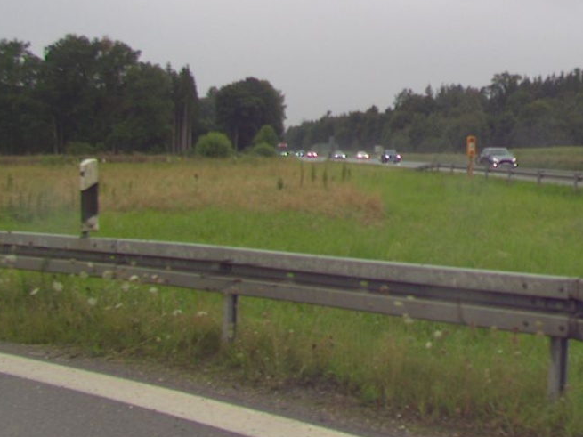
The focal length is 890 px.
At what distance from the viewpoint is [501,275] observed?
855 cm

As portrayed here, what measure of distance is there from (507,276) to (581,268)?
2.78ft

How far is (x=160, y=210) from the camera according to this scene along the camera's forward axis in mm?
18157

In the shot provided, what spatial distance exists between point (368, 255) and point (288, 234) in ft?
7.49

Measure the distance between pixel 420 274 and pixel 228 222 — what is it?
285 inches

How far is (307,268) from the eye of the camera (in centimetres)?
937

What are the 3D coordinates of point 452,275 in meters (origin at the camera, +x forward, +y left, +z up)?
(9.07, -1.66, -0.58)

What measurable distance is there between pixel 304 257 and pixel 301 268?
0.99ft

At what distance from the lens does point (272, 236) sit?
1295 cm

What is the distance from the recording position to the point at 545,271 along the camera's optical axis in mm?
9087

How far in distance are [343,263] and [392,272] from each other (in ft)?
2.94

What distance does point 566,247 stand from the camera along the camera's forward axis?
11.6 meters

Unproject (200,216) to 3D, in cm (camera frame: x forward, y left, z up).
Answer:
(1592, 149, 4)

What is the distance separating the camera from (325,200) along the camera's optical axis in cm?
1854

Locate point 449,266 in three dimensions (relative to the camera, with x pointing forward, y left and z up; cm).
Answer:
(922, -166, -50)

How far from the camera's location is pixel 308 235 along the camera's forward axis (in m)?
12.8

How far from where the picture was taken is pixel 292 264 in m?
9.62

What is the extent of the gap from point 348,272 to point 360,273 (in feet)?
0.69
